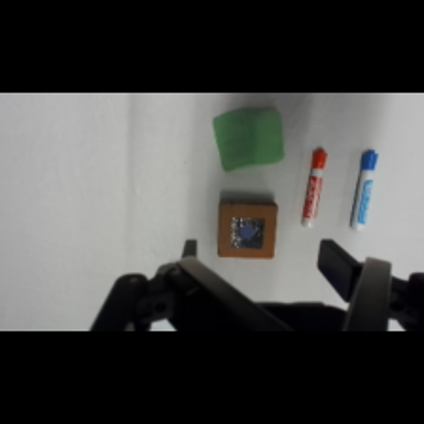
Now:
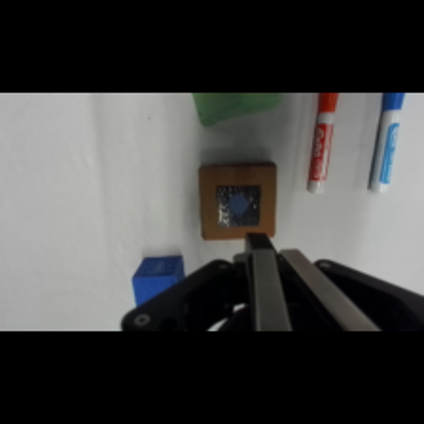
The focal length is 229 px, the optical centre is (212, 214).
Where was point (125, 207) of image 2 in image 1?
[160, 226]
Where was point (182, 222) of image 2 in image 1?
[202, 241]
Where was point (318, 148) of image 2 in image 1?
[310, 194]
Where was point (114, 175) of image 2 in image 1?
[155, 202]
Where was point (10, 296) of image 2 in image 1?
[62, 288]
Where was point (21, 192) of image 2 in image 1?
[84, 209]
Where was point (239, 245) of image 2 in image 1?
[246, 262]
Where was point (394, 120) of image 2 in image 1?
[369, 177]
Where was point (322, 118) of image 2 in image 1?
[314, 172]
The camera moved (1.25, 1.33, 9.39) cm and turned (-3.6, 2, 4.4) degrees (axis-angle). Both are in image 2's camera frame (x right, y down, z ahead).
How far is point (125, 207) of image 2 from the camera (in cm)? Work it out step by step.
Same point in image 1: (160, 226)
Lens distortion: small
Corrected for the turn = (160, 226) rotated by (3.6, -2, -4.4) degrees = (152, 216)
Parallax in x = 152 - 125 = 27 px
Pixels from centre = 152 - 212 = -60 px
Depth = (focal length × move right - pixels from centre × move ahead) / parallax = (229 × 1.25 - (-60) × 9.39) / 27 = (286.25 - (-563.4)) / 27 = 849.65 / 27 = 31.5 cm
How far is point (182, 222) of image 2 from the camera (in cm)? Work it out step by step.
Same point in image 1: (202, 241)
Lens distortion: small
Corrected for the turn = (202, 241) rotated by (3.6, -2, -4.4) degrees = (196, 228)
Parallax in x = 196 - 182 = 14 px
Pixels from centre = 196 - 212 = -16 px
Depth = (focal length × move right - pixels from centre × move ahead) / parallax = (229 × 1.25 - (-16) × 9.39) / 14 = (286.25 - (-150.24)) / 14 = 436.49 / 14 = 31.2 cm
